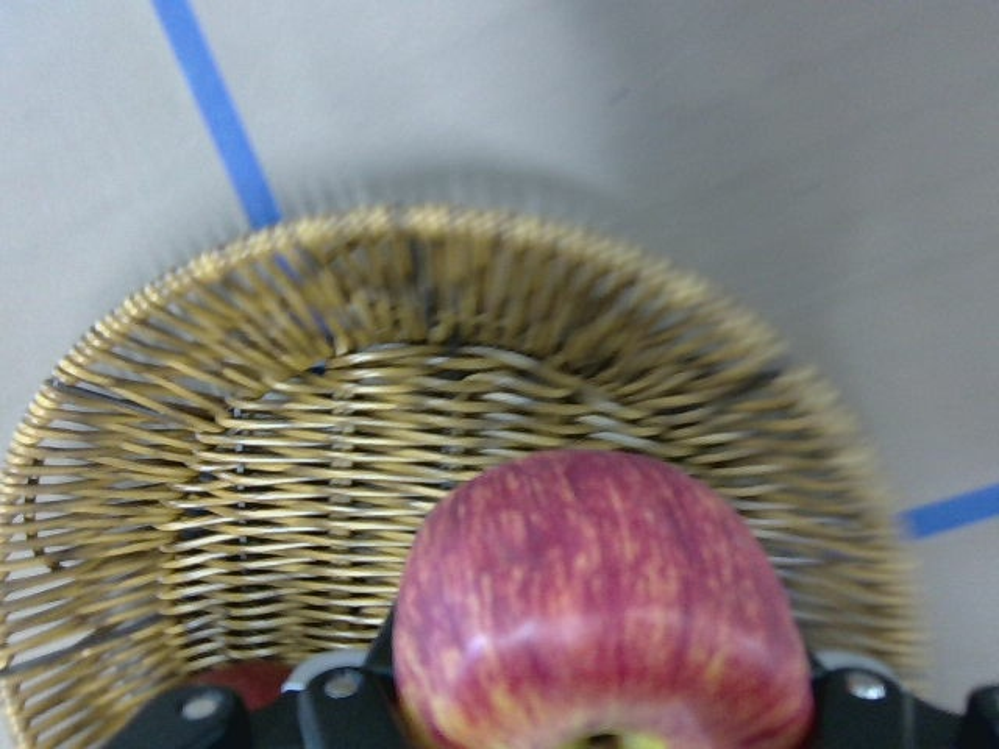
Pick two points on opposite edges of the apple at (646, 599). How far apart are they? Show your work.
Physical span ≈ 6.1 cm
Edges: (398, 599), (787, 599)
Span in the image = 787 - 398 = 389 px
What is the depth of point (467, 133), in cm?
20.3
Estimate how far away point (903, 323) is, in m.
0.205
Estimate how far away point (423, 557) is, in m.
0.118
